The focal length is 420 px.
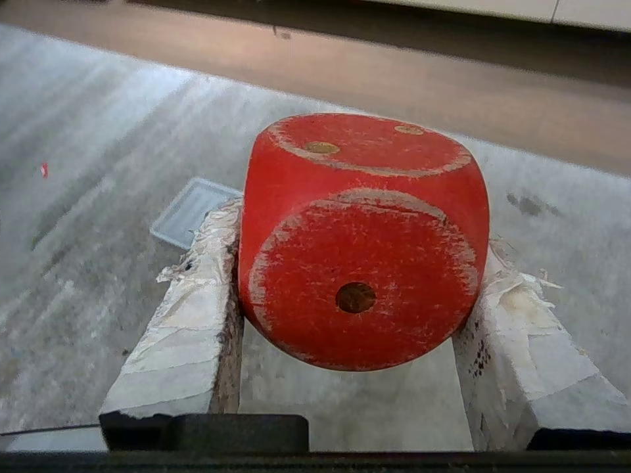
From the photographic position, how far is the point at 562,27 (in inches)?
48.65

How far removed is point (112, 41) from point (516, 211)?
1527mm

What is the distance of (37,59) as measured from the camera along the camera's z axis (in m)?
1.551

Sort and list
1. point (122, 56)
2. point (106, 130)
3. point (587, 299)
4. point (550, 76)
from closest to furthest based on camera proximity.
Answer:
point (587, 299)
point (550, 76)
point (106, 130)
point (122, 56)

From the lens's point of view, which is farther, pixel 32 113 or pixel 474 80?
pixel 32 113

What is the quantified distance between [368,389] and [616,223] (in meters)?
0.594

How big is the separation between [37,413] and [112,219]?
44.6 cm

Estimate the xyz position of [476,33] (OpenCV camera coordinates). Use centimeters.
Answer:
(48.3, -61.2, 127.8)

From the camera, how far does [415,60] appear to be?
1241mm

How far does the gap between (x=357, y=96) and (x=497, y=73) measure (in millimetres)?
385

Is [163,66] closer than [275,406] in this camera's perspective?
No

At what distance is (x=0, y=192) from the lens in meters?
1.121

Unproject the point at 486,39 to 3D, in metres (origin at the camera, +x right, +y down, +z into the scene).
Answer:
(0.505, -0.582, 1.253)

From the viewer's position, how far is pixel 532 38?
1227 mm

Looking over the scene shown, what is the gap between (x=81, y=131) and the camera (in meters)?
1.238

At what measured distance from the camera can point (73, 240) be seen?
98.5 cm

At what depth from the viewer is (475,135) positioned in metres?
1.030

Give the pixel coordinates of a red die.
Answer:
(361, 239)
